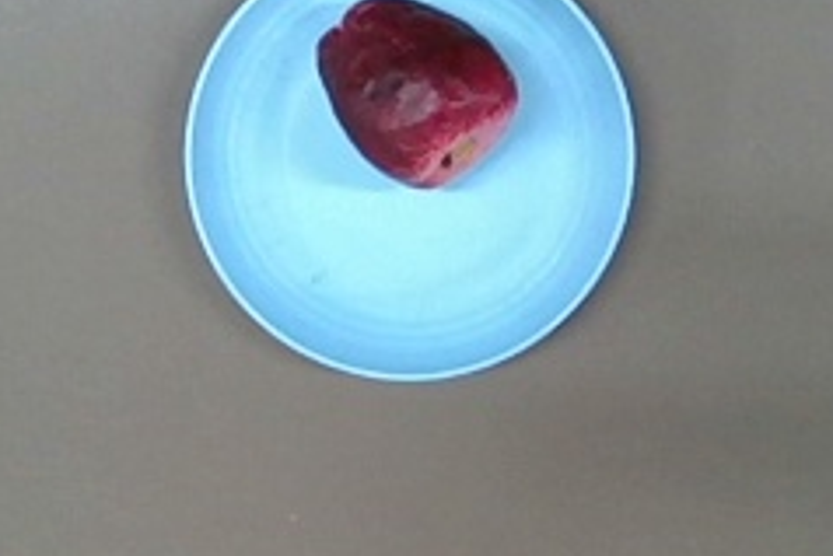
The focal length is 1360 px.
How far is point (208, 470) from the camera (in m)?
0.656
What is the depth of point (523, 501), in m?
0.649
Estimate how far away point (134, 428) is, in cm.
65.4
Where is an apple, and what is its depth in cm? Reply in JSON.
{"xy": [418, 82], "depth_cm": 55.1}
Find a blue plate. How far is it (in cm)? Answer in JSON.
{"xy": [379, 274], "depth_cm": 63.0}
